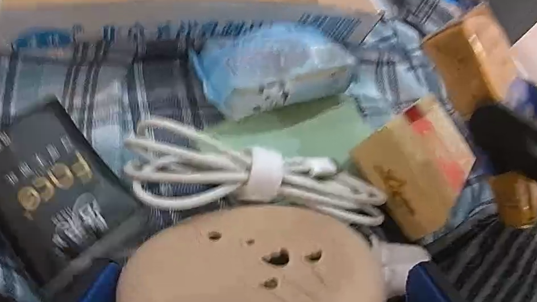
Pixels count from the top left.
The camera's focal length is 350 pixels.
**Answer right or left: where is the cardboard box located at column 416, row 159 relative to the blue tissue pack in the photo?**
Right.

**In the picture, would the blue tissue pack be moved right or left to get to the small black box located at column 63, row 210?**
Left.

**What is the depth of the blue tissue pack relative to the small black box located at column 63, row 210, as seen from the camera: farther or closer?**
Farther.

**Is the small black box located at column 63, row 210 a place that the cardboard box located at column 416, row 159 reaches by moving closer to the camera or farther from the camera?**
Closer.

